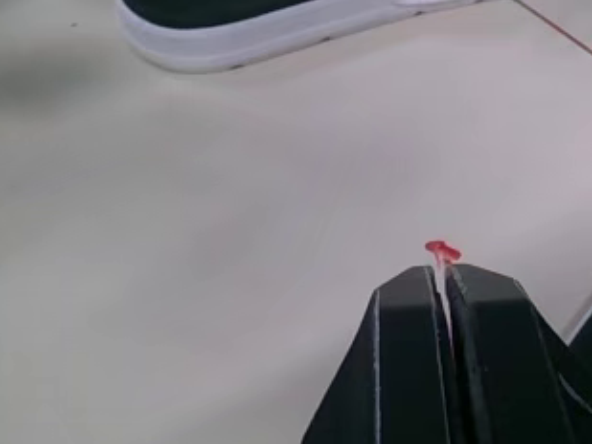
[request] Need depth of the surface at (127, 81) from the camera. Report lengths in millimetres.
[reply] about 303 millimetres
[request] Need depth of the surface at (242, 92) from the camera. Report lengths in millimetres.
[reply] about 298 millimetres
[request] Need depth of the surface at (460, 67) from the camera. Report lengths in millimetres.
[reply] about 307 millimetres
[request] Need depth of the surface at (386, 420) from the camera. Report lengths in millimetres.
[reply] about 65 millimetres
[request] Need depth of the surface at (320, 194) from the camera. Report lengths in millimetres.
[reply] about 266 millimetres
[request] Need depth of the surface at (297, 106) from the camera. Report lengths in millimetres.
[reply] about 292 millimetres
